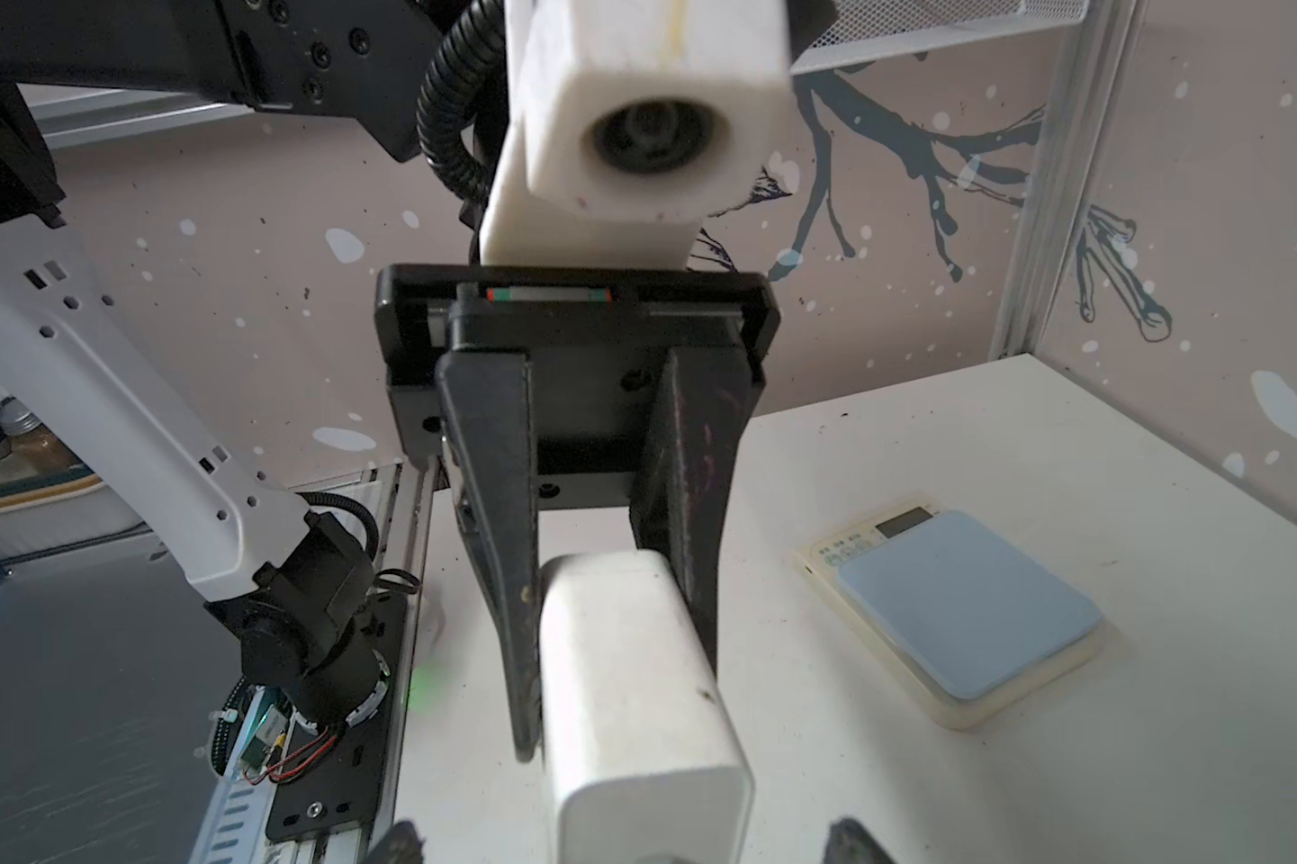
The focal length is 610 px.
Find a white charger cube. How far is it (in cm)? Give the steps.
Location: (649, 781)
Edge pixels: (546, 771), (745, 760)
Apparent size = sqrt((745 - 546)^2 + (771 - 760)^2) = 199 px
Actual size: about 3.1 cm
Depth = focal length * actual size / apparent size = 610 * 3.1 / 199 = 9.5 cm
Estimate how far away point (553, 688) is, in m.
0.106
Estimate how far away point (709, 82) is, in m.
0.075
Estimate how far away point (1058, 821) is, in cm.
34.4
